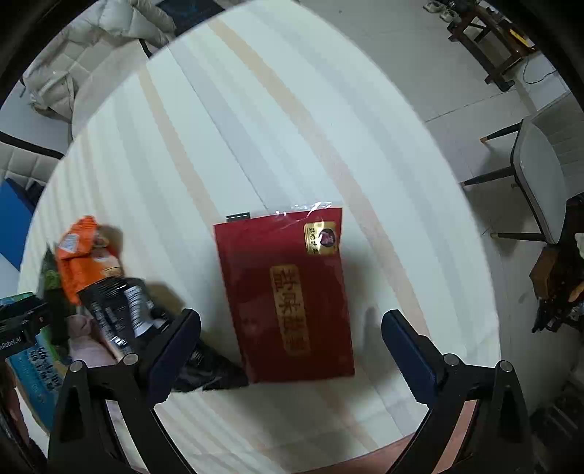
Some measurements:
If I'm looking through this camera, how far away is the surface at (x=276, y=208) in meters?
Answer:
0.158
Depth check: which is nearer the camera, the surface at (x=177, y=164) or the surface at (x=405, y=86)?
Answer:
surface at (x=177, y=164)
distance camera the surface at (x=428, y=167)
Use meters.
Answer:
0.149
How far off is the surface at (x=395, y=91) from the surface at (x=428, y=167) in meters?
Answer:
0.075
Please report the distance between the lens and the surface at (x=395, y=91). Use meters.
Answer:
0.146
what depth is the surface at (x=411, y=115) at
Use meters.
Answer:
0.147
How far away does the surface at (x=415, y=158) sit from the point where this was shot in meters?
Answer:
0.149
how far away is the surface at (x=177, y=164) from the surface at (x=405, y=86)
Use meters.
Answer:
1.160
